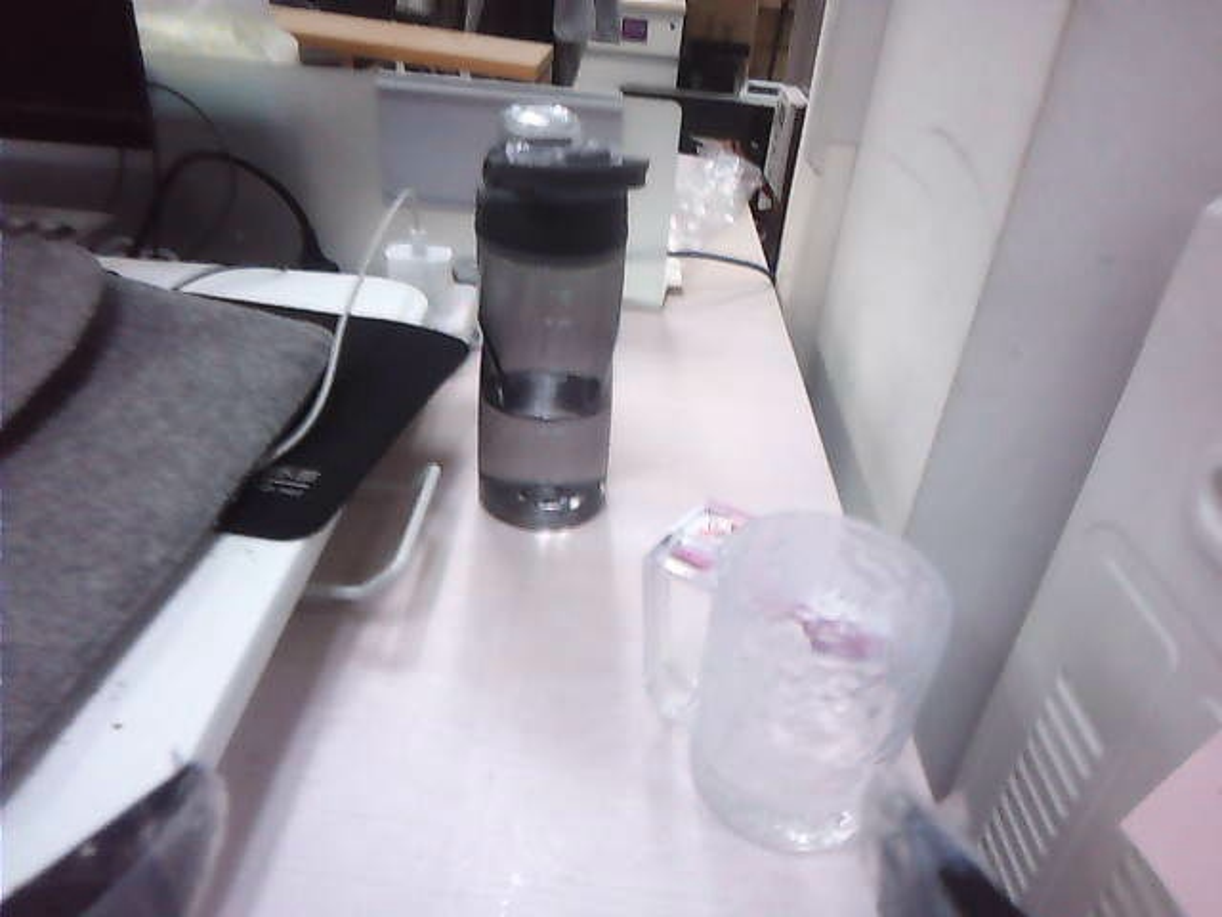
Lengthwise, the flask comes in at around 205 mm.
The physical width of the flask comes out to 69 mm.
Between the desk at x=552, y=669 and the mug, the one that comes first in depth is the mug.
The 3D distance between the white stand at x=144, y=717 and the desk comes to 159 mm.
